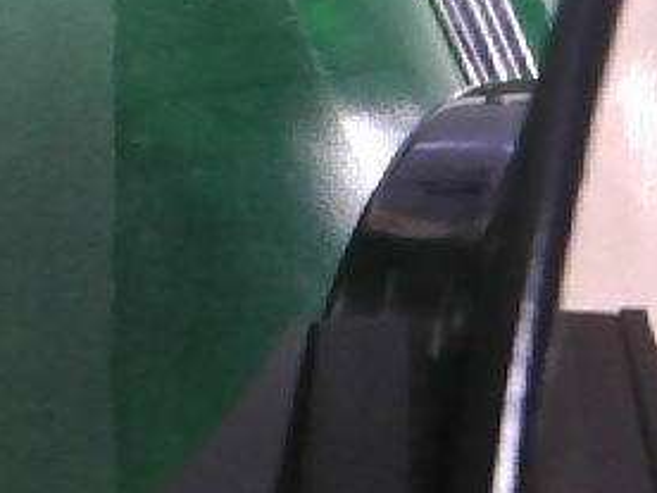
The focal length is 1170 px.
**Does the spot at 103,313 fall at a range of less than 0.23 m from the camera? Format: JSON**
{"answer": false}

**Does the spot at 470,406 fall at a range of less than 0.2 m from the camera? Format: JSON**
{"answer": true}

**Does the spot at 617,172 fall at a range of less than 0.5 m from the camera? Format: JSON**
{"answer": true}

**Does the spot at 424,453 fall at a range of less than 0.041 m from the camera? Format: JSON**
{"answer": false}

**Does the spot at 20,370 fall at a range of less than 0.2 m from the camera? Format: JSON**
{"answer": false}

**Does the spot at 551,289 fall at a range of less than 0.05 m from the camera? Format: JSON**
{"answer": false}

